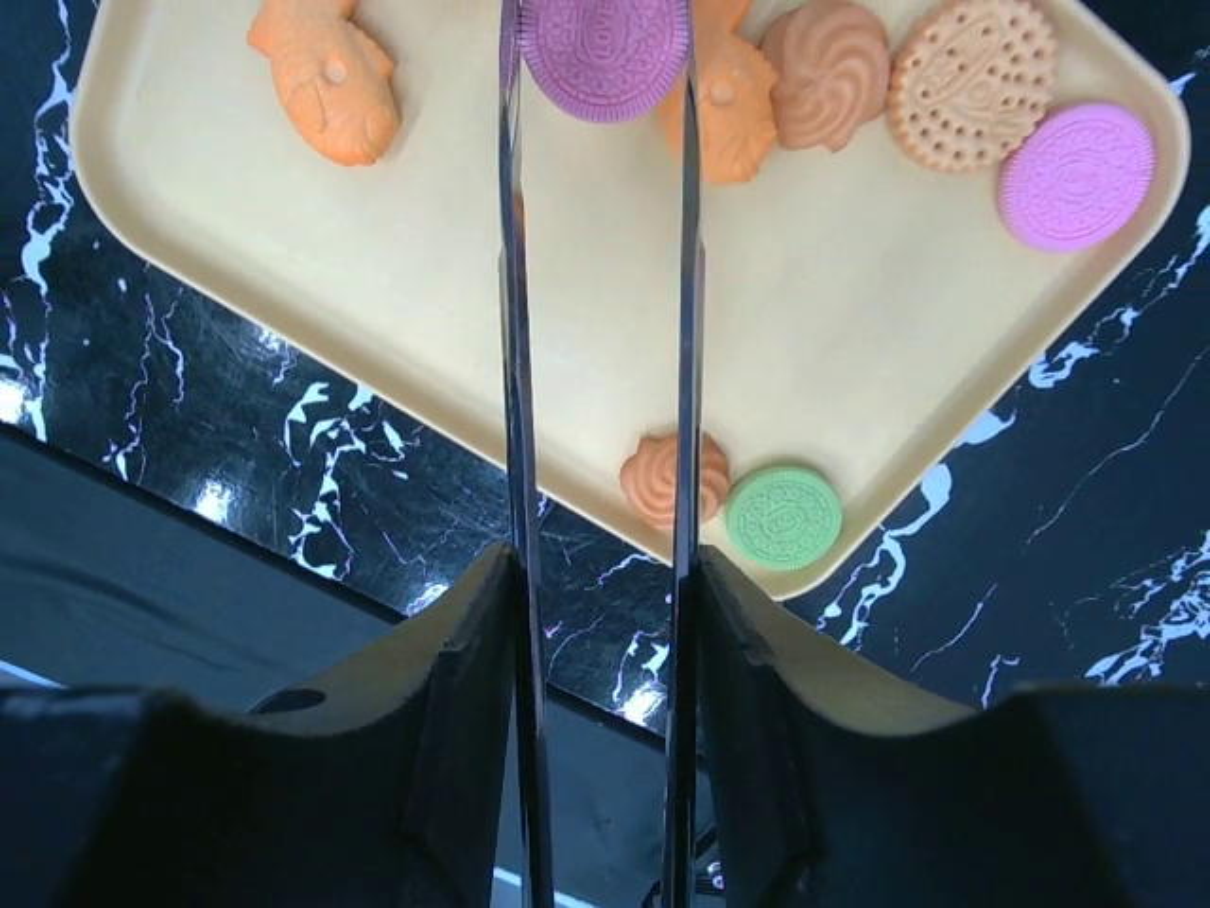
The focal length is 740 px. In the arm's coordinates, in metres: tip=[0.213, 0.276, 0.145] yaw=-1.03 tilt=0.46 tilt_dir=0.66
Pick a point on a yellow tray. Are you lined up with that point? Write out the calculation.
Yellow tray: at (876, 307)
Spot straight below the gripper: (628, 368)
Error right in the picture ≈ 0.087 m
Error up in the picture ≈ 0.024 m
Picture right, in the arm's axes = (cos(yaw), sin(yaw)) = (cos(-1.03), sin(-1.03)) = (0.515, -0.857)
Picture up, in the arm's axes = (-sin(yaw), cos(yaw)) = (0.857, 0.515)
Move = error right × picture right + error up × picture up = 0.087 × (0.515, -0.857) + 0.024 × (0.857, 0.515) = (0.065, -0.062) m
New position = tip + move = (0.213, 0.276) + (0.065, -0.062) = (0.278, 0.214) m
Length of the move = √(0.065² + (-0.062)²) = 0.090 m
Lined up (within 0.02 m)? 0.090 ≥ 0.02, so no
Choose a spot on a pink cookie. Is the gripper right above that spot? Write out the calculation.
Pink cookie: at (1078, 180)
Spot straight below the gripper: (628, 368)
Error right in the picture ≈ 0.141 m
Error up in the picture ≈ 0.066 m
Picture right, in the arm's axes = (cos(yaw), sin(yaw)) = (cos(-1.03), sin(-1.03)) = (0.515, -0.857)
Picture up, in the arm's axes = (-sin(yaw), cos(yaw)) = (0.857, 0.515)
Move = error right × picture right + error up × picture up = 0.141 × (0.515, -0.857) + 0.066 × (0.857, 0.515) = (0.129, -0.087) m
New position = tip + move = (0.213, 0.276) + (0.129, -0.087) = (0.342, 0.189) m
Length of the move = √(0.129² + (-0.087)²) = 0.156 m
Lined up (within 0.02 m)? 0.156 ≥ 0.02, so no
